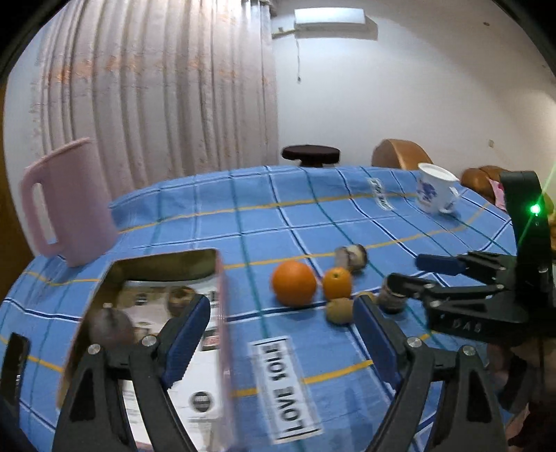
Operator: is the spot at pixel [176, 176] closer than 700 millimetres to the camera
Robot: no
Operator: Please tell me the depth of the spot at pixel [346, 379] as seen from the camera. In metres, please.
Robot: Around 0.140 metres.
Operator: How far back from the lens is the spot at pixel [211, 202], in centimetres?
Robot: About 39.8 centimetres from the camera.
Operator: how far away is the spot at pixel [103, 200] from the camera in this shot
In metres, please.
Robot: I'd estimate 0.298 metres.
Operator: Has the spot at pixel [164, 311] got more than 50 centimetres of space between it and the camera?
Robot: no
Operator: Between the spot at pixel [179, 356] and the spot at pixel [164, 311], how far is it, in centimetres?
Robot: approx 16.0 centimetres
